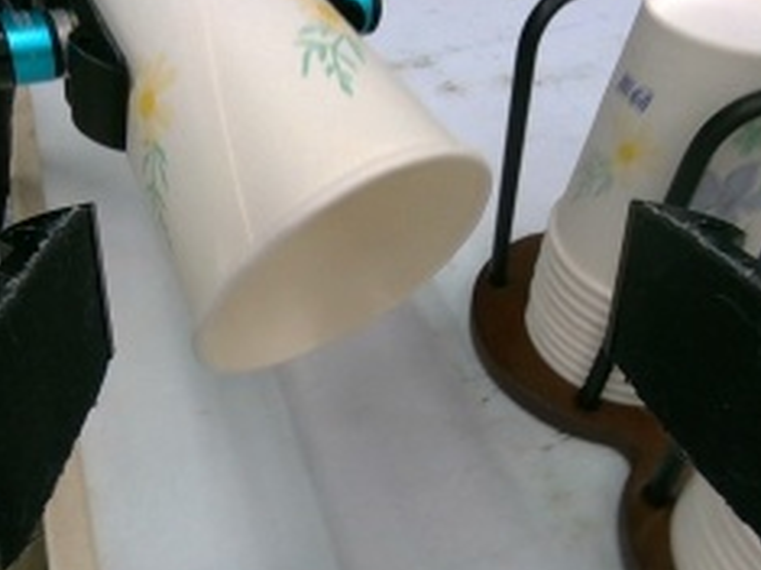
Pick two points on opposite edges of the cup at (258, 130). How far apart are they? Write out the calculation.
True size: about 5.4 cm
Edge pixels: (138, 173), (397, 81)
Apparent size = sqrt((397 - 138)^2 + (173 - 81)^2) = 275 px
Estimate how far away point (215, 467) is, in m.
0.24
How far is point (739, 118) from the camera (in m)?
0.16
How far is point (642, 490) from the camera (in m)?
0.22
